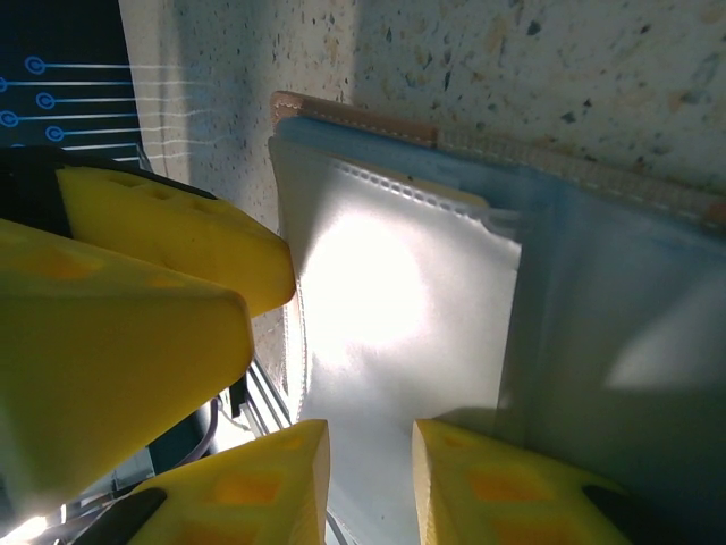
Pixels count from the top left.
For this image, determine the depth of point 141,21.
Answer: Approximately 0.347 m.
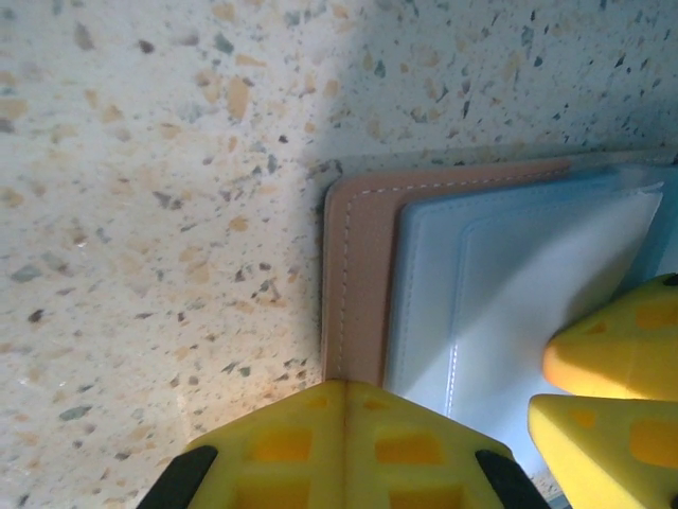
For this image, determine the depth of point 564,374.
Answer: Approximately 0.114 m.
